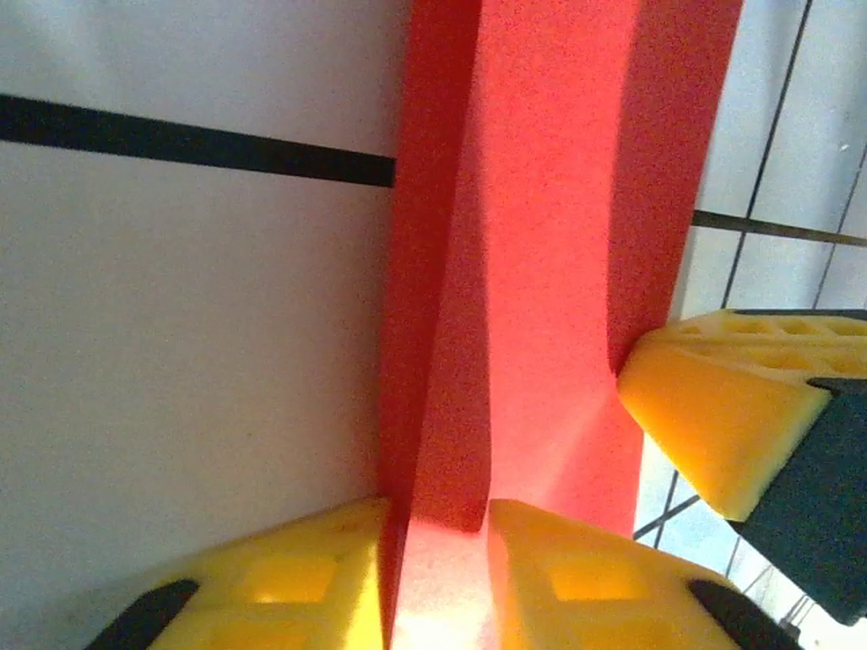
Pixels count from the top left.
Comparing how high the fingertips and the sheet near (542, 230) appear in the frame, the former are lower.
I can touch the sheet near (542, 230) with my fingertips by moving 18 mm right, 46 mm up and 24 mm forward.
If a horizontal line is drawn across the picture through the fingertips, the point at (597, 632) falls below it.
